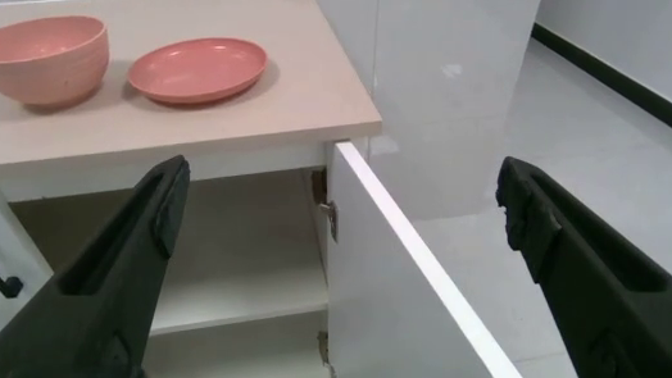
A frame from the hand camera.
Relative to the camera, pixel x=39, y=90 sits at a depth of 0.425 meters.
Relative to the camera, pixel x=432, y=295 sits at a depth of 0.322 meters.
Relative to the camera, pixel x=382, y=0 sits at a depth of 0.941 meters.
Relative to the camera, pixel x=375, y=267 sits at a depth of 0.420 meters.
Relative to the camera, pixel x=570, y=50 sits at a depth of 2.007 meters.
